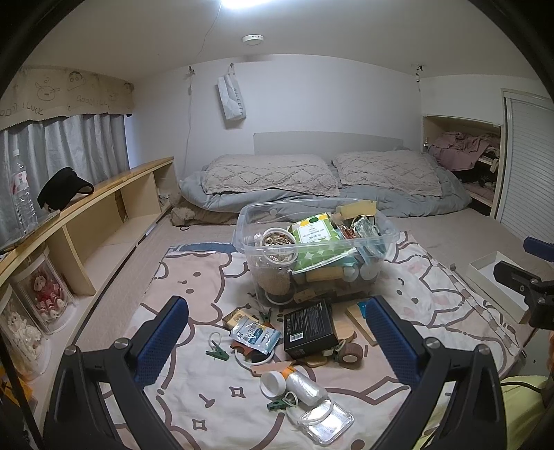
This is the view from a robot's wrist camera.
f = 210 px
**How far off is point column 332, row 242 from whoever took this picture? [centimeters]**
42.6 centimeters

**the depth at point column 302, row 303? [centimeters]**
52.4 centimeters

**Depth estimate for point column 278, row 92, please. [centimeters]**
115.1 centimeters

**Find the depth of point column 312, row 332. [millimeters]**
370 millimeters

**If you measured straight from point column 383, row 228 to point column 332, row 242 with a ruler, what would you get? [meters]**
0.188 meters

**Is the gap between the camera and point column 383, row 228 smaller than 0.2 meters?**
no

